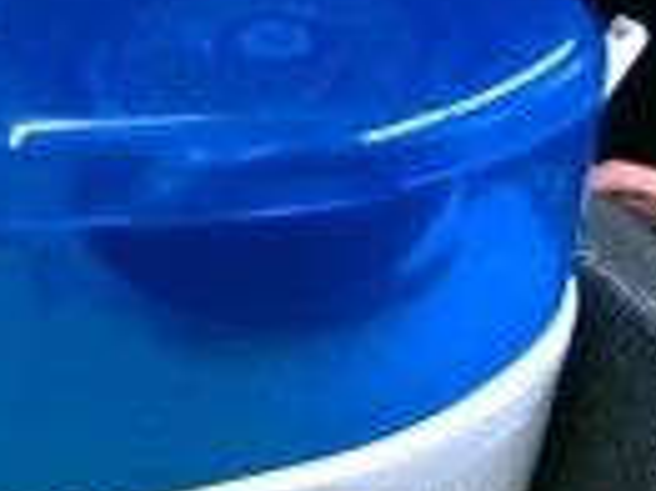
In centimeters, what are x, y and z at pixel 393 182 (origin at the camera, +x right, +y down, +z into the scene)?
(0.4, -0.4, 6.8)

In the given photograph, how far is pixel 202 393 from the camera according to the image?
0.230 ft

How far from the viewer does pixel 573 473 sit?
0.092 m

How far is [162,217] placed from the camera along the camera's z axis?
65mm

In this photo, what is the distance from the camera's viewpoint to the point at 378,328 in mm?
71

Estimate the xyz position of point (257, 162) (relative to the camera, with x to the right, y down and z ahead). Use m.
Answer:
(-0.004, -0.005, 0.065)

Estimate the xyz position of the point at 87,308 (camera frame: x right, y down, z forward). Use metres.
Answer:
(-0.015, 0.004, 0.067)

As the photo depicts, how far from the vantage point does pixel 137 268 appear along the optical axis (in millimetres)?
66

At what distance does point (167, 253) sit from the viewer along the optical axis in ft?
0.216

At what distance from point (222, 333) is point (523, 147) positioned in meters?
0.022

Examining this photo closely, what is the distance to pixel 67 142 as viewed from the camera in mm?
64

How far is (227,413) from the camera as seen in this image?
71mm

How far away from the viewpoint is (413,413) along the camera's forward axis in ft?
0.249
